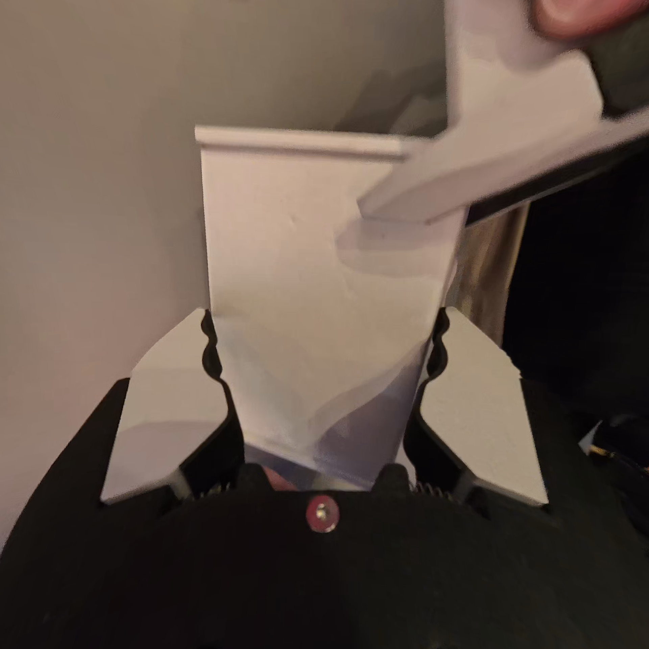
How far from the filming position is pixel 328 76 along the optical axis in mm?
153

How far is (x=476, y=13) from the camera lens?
6.2 centimetres

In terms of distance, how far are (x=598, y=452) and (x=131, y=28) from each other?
5.698ft

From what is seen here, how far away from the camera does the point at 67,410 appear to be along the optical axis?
6.39 inches

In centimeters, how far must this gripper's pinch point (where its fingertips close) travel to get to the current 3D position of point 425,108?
15.8

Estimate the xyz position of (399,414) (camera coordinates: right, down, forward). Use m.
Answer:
(0.034, 0.040, 0.122)

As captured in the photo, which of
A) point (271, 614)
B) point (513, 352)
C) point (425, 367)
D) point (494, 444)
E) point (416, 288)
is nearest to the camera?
point (271, 614)

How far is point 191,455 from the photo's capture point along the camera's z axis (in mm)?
62

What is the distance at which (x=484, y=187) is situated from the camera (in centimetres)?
7.0

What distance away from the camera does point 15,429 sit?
154 mm

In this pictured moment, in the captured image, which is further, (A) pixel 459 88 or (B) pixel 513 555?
(A) pixel 459 88

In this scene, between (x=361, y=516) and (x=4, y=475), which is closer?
(x=361, y=516)

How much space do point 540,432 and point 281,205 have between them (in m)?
0.11

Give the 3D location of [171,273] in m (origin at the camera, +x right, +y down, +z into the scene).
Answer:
(-0.089, -0.029, 0.158)

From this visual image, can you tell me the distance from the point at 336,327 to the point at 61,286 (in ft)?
0.47

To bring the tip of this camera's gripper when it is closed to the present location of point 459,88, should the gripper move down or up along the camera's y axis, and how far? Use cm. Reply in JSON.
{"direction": "up", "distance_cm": 4.6}

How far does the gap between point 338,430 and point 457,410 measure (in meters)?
0.07

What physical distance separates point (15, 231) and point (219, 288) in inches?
3.77

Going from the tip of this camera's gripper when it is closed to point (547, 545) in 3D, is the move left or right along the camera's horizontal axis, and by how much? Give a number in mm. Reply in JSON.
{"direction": "right", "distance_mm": 39}

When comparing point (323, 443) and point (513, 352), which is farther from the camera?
point (513, 352)

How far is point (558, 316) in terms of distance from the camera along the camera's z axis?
26.3 cm

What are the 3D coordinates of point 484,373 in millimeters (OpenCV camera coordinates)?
(49, 15, 84)

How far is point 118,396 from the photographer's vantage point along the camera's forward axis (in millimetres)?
76

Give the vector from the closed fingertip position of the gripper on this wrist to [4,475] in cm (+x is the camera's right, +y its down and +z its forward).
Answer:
(-19.0, 10.0, 1.8)

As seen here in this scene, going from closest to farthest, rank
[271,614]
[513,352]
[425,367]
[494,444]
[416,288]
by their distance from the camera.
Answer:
[271,614] < [494,444] < [416,288] < [425,367] < [513,352]

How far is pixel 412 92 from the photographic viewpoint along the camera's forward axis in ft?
0.58

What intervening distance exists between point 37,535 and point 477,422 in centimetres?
9.4
